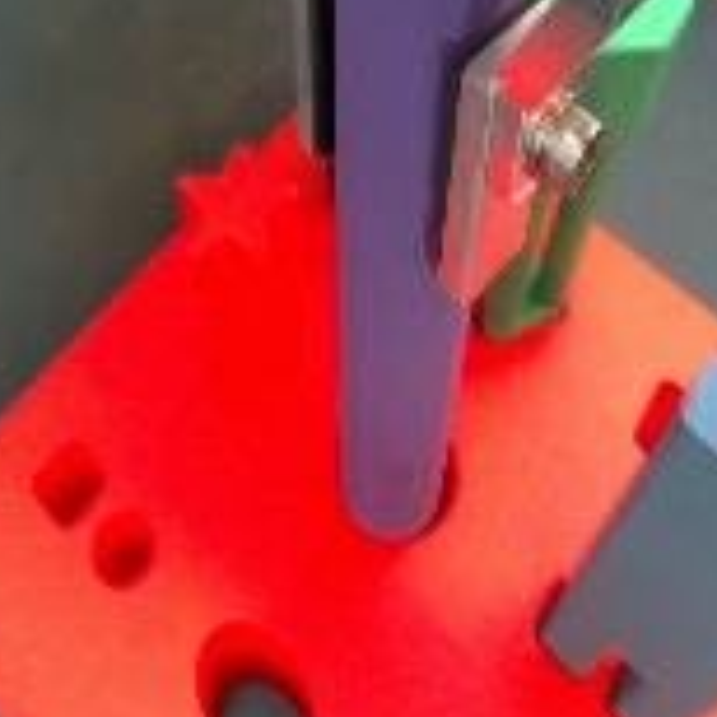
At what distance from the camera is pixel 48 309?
0.942ft

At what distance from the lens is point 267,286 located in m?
0.214

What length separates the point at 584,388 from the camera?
0.826 feet

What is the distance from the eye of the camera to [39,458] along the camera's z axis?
23.2 centimetres

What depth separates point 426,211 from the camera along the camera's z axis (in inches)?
5.63

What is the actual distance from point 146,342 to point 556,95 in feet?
0.585

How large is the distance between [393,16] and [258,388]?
0.143 meters

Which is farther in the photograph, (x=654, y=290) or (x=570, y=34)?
(x=654, y=290)

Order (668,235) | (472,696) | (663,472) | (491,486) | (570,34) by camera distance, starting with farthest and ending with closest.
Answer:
(668,235), (491,486), (472,696), (663,472), (570,34)

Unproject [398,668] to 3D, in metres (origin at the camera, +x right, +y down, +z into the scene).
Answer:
(0.011, 0.067, 0.211)

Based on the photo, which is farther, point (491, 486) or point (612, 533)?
point (491, 486)

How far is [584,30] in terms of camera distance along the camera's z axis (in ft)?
0.348

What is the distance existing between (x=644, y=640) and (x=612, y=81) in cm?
10.3

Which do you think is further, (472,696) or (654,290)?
(654,290)

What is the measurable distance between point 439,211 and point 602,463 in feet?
0.410

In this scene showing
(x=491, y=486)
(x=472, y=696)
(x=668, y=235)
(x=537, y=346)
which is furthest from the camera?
(x=668, y=235)

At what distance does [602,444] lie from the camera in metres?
0.243

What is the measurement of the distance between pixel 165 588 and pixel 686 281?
0.254m

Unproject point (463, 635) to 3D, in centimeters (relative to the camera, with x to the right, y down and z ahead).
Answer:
(3.1, 6.1, 21.6)

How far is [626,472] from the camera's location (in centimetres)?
23.9

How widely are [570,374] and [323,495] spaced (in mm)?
92

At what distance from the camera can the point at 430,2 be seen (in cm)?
11.4

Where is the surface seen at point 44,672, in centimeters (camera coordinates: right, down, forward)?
(-8.8, 6.6, 20.6)
